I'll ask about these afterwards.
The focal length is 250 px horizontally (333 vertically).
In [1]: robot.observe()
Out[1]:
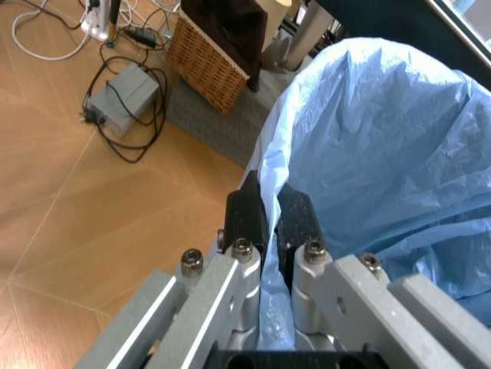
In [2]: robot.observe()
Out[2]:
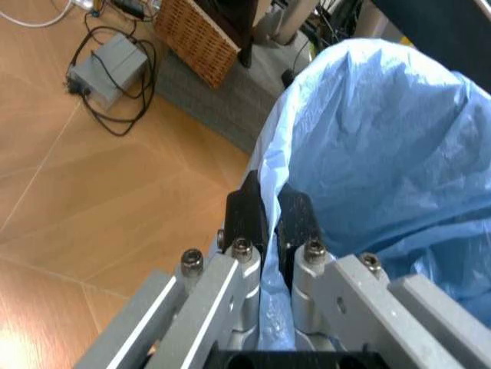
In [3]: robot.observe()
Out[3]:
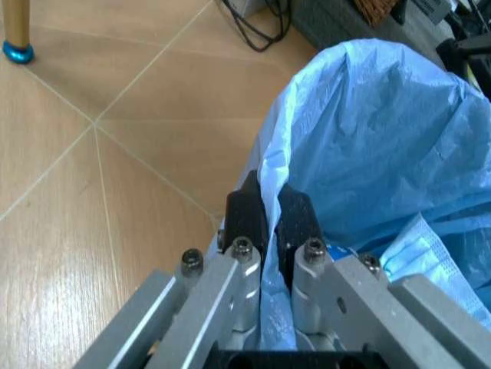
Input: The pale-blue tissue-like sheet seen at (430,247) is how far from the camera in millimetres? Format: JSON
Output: {"value_mm": 188}
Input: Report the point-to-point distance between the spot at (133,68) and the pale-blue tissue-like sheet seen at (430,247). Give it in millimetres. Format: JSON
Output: {"value_mm": 449}
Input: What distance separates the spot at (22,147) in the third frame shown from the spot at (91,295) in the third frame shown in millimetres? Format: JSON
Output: {"value_mm": 165}
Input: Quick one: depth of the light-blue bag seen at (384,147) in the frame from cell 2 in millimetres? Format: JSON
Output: {"value_mm": 179}
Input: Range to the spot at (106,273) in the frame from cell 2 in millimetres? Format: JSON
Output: {"value_mm": 670}
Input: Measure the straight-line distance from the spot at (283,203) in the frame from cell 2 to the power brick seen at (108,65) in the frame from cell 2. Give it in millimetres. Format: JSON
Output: {"value_mm": 973}
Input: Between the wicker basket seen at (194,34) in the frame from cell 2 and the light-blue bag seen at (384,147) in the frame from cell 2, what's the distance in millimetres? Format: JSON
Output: {"value_mm": 866}
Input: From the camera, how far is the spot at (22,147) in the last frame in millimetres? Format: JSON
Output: {"value_mm": 303}
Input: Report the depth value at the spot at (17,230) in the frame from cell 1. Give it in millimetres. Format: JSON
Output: {"value_mm": 635}
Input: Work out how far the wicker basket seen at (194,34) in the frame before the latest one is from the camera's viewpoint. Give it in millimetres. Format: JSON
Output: {"value_mm": 900}
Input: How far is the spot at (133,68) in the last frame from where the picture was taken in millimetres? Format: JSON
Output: {"value_mm": 426}
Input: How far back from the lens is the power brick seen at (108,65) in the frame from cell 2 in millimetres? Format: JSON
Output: {"value_mm": 873}
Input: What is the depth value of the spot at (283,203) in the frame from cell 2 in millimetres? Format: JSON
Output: {"value_mm": 102}
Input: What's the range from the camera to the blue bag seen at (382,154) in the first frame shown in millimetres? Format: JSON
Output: {"value_mm": 183}
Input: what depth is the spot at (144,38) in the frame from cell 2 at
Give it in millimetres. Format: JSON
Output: {"value_mm": 1082}
